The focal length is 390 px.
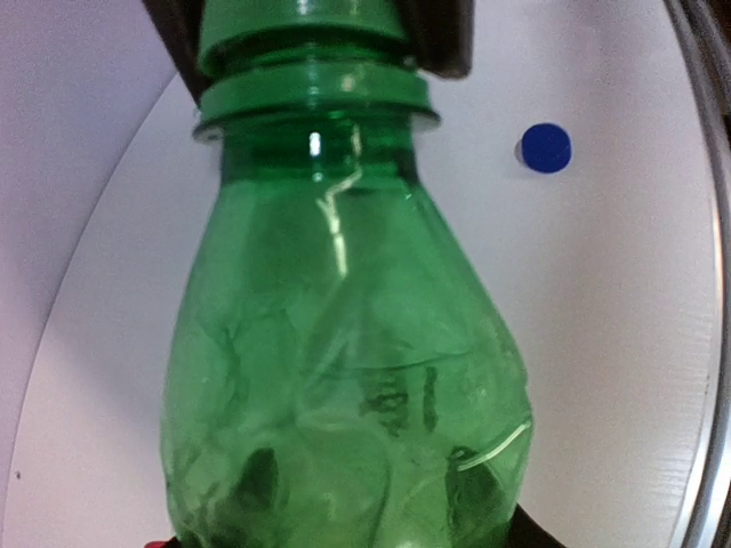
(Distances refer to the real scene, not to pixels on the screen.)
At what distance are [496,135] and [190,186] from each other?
0.295 meters

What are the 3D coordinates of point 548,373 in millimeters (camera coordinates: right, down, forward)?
(87, 50, 164)

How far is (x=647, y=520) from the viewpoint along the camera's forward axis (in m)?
0.115

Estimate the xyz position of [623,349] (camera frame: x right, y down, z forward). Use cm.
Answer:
(12.2, 3.8, 15.2)

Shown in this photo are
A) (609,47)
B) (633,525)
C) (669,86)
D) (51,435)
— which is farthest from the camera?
(51,435)

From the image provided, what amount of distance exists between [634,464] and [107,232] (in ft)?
1.837

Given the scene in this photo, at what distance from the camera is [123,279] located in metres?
0.362

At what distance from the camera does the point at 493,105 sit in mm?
238

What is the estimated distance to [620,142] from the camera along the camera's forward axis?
7.41 inches

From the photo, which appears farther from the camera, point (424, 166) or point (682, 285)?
point (424, 166)

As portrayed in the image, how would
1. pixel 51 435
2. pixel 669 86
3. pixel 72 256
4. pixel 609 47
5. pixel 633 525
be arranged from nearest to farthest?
pixel 633 525 < pixel 669 86 < pixel 609 47 < pixel 51 435 < pixel 72 256

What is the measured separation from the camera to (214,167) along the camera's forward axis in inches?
14.10

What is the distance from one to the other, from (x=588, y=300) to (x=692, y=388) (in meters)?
0.069

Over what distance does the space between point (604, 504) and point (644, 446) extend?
0.102ft

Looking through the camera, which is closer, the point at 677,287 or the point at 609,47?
the point at 677,287

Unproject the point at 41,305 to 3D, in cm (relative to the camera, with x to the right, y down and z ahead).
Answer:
(-47.8, 5.6, 44.0)

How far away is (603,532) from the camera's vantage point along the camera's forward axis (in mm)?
122

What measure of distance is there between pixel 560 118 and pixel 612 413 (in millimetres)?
175

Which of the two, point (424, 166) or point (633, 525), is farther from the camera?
point (424, 166)

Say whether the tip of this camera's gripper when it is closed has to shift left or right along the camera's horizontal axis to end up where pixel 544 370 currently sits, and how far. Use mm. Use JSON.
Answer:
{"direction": "right", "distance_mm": 85}

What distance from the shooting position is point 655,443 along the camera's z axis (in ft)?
0.419

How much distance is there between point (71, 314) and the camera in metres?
0.402

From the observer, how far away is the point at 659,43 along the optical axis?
19.6cm

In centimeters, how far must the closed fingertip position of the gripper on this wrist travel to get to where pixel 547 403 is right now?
10.9

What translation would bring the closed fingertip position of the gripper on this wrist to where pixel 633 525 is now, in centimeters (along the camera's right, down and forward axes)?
(12.0, 6.2, 2.4)

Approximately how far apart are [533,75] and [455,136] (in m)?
0.078

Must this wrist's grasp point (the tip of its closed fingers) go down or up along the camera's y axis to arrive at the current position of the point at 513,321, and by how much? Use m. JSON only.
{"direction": "up", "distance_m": 0.026}
